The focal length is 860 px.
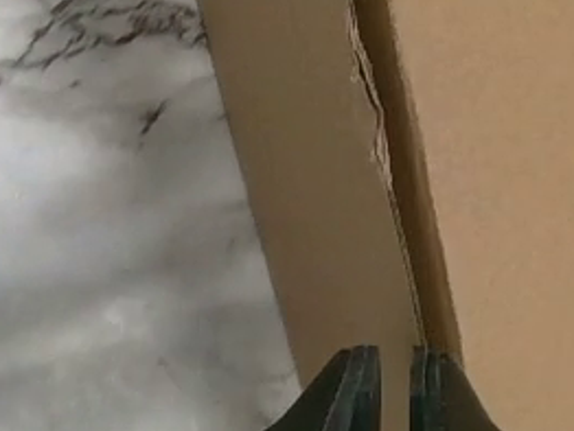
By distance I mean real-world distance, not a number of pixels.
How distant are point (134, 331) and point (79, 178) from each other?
33 mm

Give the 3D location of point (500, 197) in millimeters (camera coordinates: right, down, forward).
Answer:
(37, -3, 148)

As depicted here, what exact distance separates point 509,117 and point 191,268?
78 millimetres

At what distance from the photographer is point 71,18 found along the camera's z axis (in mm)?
171

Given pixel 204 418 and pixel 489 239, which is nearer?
pixel 489 239

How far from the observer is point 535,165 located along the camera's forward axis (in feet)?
0.500

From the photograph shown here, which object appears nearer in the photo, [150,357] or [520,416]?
[520,416]

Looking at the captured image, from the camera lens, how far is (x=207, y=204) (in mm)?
191

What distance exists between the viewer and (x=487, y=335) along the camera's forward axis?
15.0cm

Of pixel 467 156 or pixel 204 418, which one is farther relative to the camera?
pixel 204 418

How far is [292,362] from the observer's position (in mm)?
207

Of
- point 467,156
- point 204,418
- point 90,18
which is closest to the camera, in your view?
point 467,156

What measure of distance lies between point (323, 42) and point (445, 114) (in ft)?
0.077

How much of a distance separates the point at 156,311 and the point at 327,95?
65 mm

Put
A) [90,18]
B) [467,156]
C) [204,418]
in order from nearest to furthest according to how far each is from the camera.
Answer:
[467,156] → [90,18] → [204,418]

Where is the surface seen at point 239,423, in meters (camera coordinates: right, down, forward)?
(-0.010, 0.048, 0.200)

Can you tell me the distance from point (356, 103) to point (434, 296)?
35mm

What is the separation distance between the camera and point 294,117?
16.1 cm

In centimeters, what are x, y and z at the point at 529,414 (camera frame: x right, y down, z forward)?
(4.6, 3.8, 15.8)

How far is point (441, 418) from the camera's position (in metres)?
0.105

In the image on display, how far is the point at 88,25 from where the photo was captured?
173 millimetres

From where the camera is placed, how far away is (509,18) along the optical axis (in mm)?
145

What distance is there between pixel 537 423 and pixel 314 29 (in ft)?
0.279
